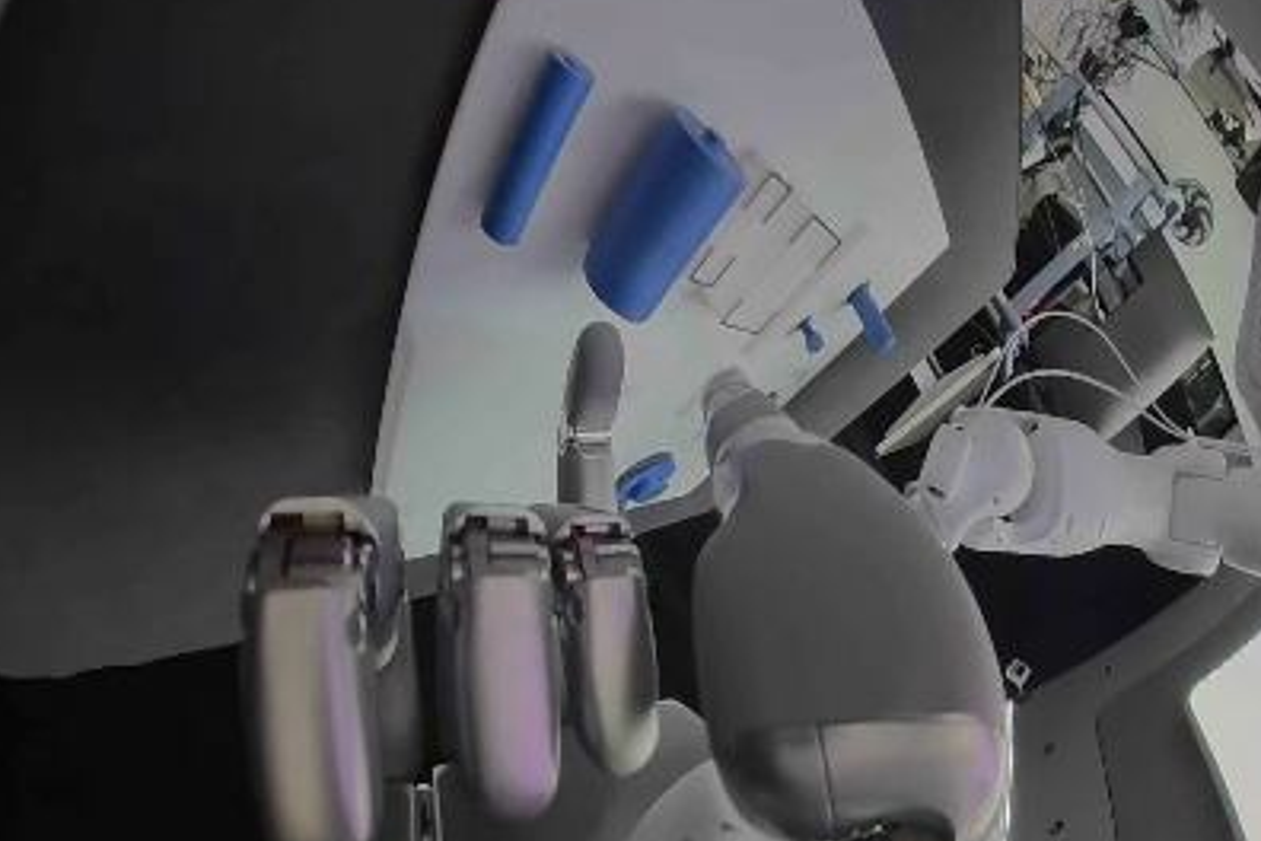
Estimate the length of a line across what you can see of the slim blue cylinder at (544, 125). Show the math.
True size ≈ 4.8 cm
Opposite edges: (494, 238), (575, 58)
Apparent size = √((575 - 494)² + (238 - 58)²) = 197 px
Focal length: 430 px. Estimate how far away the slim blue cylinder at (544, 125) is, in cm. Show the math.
Distance from the camera = focal length × true size / apparent size = 430 × 4.8 / 197 = 10.5 cm
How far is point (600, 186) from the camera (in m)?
0.141
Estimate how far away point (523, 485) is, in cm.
27.4
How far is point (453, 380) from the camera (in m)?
0.176
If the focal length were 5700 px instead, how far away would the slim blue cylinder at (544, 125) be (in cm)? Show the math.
Distance from the camera = focal length × true size / apparent size = 5700 × 4.8 / 197 = 138.9 cm
